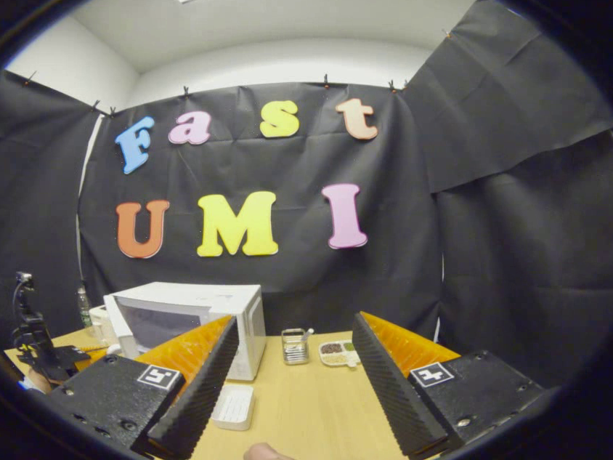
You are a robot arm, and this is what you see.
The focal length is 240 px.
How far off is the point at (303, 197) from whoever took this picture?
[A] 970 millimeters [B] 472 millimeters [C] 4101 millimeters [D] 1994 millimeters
[A] 970 millimeters

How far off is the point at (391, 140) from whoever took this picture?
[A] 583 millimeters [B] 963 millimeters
[B] 963 millimeters

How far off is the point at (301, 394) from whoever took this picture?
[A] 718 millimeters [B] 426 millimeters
[B] 426 millimeters

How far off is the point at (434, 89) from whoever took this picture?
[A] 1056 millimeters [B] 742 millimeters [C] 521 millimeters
[B] 742 millimeters

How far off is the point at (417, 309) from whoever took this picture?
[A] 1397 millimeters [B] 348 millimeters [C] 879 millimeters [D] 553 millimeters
[C] 879 millimeters

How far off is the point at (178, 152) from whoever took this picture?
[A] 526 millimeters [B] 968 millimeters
[B] 968 millimeters

